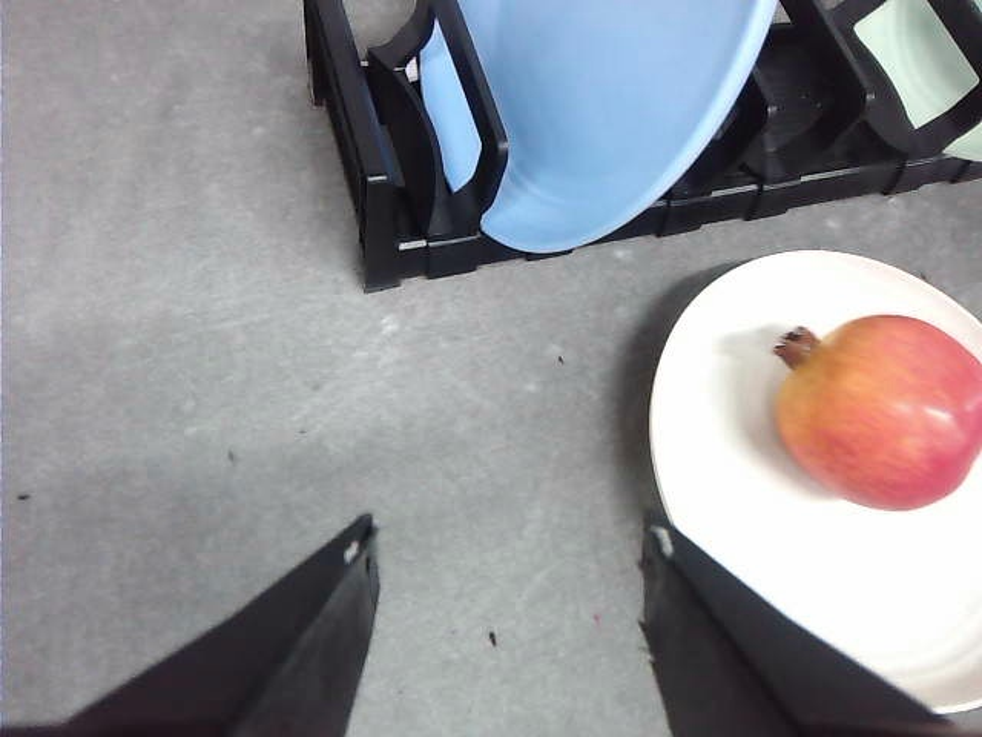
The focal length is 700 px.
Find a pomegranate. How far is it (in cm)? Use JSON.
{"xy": [878, 407], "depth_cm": 25.9}
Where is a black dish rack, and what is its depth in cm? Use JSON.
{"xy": [817, 129], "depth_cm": 36.1}
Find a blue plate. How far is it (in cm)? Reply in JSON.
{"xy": [611, 91], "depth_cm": 27.7}
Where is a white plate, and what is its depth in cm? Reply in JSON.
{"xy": [884, 584], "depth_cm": 30.6}
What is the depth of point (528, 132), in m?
0.324
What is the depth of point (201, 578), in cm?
26.1
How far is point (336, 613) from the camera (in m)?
0.096
